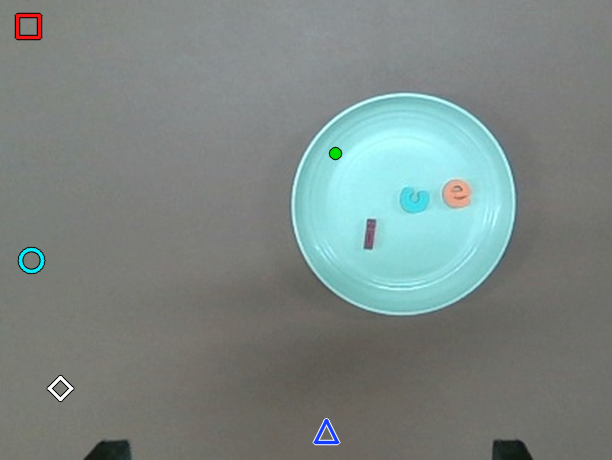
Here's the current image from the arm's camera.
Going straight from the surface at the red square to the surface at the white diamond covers 339 millimetres.
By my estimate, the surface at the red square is 554 millimetres from the camera.
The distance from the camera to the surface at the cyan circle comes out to 591 millimetres.
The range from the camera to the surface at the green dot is 545 millimetres.
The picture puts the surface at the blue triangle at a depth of 601 millimetres.
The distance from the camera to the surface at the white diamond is 612 millimetres.
